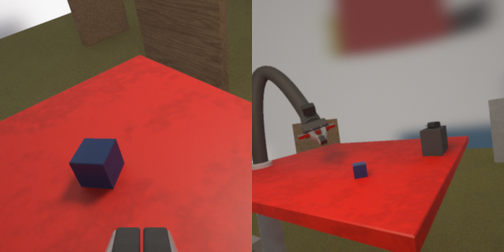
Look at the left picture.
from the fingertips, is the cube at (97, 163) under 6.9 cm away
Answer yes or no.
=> No.
